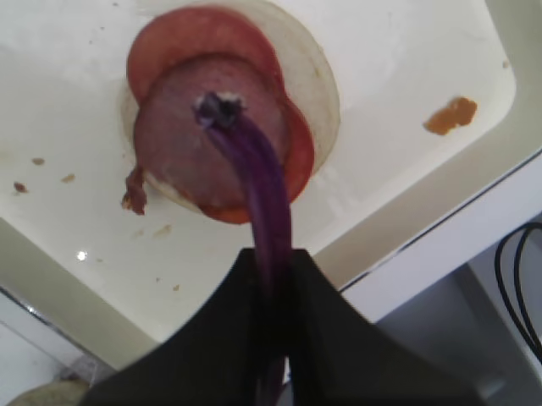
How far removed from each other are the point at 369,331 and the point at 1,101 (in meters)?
0.172

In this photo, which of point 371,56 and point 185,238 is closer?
point 371,56

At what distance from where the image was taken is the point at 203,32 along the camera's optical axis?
14.7 centimetres

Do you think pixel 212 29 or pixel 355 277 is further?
pixel 355 277

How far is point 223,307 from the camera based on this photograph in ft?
0.276

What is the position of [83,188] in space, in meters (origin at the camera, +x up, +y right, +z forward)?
(-0.002, -0.087, 0.192)

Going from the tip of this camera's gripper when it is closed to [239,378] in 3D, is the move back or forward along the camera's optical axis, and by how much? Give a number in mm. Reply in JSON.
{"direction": "back", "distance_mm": 63}

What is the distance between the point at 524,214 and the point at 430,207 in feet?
0.248

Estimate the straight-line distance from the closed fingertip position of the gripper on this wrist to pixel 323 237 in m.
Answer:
0.108

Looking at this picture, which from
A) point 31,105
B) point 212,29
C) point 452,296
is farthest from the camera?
point 452,296

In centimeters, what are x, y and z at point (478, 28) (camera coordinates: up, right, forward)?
(7.1, 9.5, 19.2)

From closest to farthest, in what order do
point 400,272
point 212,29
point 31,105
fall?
point 212,29 < point 31,105 < point 400,272

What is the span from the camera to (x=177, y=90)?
0.150 metres

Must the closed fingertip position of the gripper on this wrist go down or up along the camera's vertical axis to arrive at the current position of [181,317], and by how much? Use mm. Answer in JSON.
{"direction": "down", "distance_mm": 47}

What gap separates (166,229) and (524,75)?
0.628ft

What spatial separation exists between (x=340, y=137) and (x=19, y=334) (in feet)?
0.642

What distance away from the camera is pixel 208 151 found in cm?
16.1

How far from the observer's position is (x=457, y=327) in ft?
0.929

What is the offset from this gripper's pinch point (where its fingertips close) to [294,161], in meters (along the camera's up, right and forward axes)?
(0.037, 0.008, 0.049)

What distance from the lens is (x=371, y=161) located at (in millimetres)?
211

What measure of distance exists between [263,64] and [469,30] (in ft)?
0.342

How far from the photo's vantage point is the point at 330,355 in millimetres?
65

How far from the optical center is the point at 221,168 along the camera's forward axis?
6.51 inches

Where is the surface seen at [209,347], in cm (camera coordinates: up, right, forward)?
(-2.7, -1.0, 6.9)

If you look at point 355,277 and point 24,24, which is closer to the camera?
point 24,24

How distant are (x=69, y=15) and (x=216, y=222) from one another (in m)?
0.110

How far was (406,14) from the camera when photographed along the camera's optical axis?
7.24 inches
